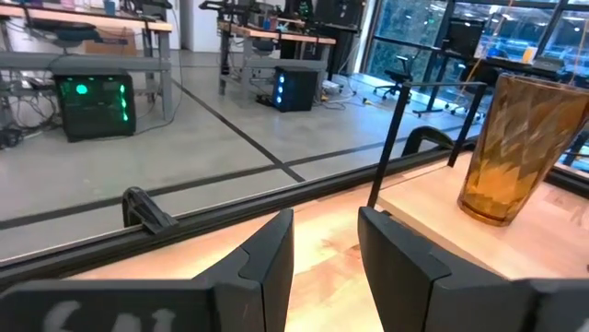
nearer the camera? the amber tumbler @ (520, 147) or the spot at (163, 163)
the amber tumbler @ (520, 147)
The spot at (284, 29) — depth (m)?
~3.584 m
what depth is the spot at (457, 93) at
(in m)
~4.698 m
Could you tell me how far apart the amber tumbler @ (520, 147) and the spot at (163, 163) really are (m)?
~2.092 m
